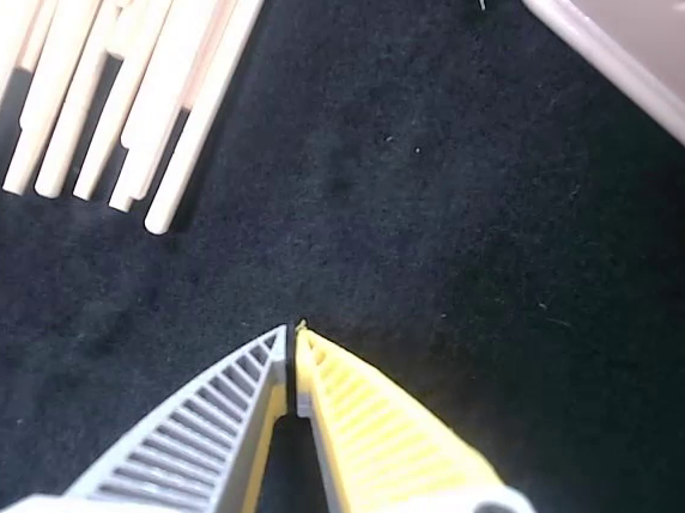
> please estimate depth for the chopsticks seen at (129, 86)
159 millimetres
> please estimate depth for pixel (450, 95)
149 millimetres
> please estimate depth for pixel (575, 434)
144 millimetres
